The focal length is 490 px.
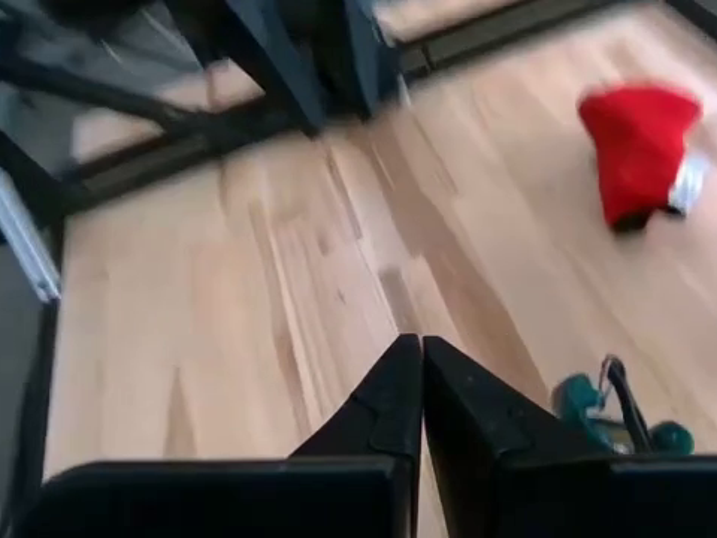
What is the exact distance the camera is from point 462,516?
74mm

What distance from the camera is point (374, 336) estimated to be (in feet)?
1.31

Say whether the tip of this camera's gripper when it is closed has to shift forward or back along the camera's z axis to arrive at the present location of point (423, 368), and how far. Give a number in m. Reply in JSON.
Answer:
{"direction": "back", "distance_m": 0.020}

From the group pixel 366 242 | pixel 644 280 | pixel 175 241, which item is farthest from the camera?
pixel 175 241

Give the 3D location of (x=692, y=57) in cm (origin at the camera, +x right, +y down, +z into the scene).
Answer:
(34.3, -21.8, 47.7)

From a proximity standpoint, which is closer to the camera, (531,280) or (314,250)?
(531,280)

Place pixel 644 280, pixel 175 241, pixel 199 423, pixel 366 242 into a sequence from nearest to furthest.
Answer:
pixel 644 280
pixel 199 423
pixel 366 242
pixel 175 241

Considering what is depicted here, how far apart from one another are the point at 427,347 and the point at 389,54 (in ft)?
1.72

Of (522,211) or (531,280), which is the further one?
(522,211)

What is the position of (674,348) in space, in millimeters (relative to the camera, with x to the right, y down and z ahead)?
(228, 58, 336)

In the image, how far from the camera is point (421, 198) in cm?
46.6

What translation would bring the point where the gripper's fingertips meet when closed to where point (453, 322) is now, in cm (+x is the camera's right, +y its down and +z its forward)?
(6.2, 2.4, 28.2)

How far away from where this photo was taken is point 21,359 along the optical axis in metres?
0.48

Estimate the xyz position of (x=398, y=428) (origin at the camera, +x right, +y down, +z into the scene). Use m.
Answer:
(0.005, 0.021, 0.064)

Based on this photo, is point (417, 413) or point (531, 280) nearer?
point (417, 413)

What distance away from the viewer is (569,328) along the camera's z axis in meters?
0.36

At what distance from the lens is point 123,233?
0.54 m

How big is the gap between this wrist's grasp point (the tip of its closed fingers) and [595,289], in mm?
317

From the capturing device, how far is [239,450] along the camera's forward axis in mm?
378

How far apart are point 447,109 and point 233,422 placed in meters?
0.38

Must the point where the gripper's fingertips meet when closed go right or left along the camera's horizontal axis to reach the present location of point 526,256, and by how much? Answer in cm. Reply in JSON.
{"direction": "right", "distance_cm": 12.7}

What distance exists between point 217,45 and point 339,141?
1.117ft

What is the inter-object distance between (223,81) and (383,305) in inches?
16.59

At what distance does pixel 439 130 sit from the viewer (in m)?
0.51

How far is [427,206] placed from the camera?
459 mm

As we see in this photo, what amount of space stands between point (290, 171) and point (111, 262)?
0.21 meters

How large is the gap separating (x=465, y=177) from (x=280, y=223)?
189 millimetres
